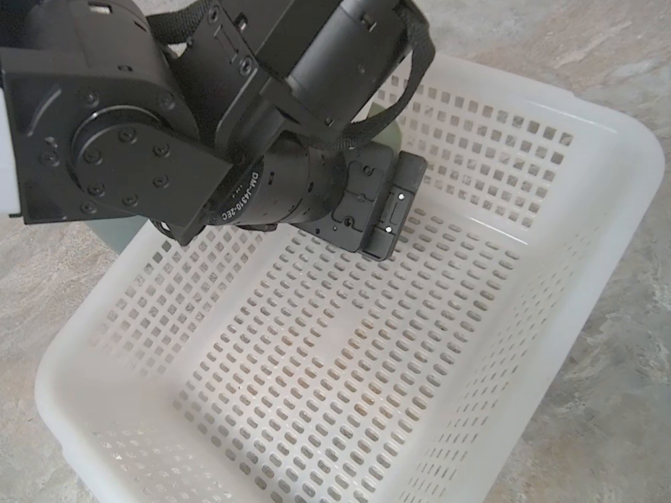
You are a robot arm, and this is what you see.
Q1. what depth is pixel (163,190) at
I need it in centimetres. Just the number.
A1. 17.3

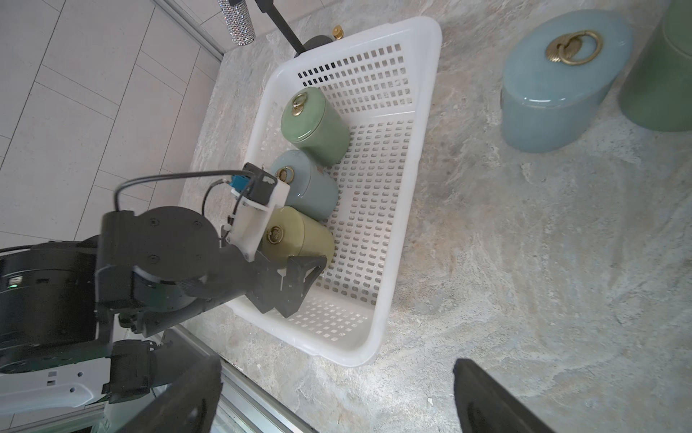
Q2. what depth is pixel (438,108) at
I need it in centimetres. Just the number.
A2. 34.5

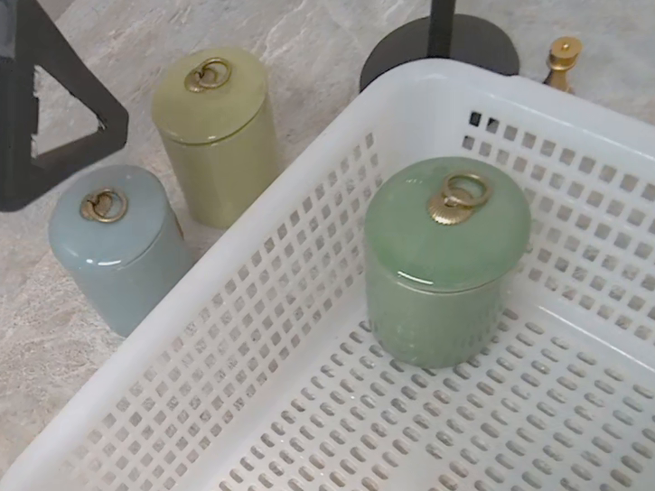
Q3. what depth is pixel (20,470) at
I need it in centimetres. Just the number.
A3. 25.9

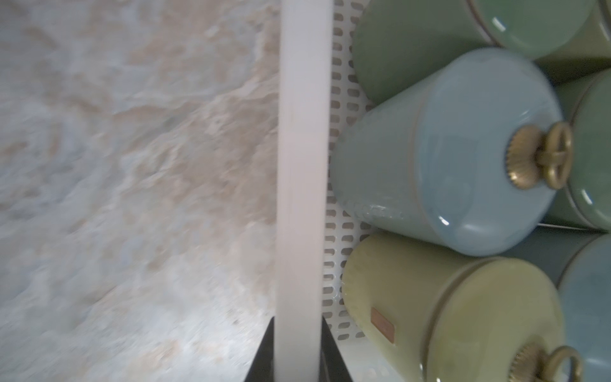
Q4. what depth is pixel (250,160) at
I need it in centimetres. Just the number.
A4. 15.9

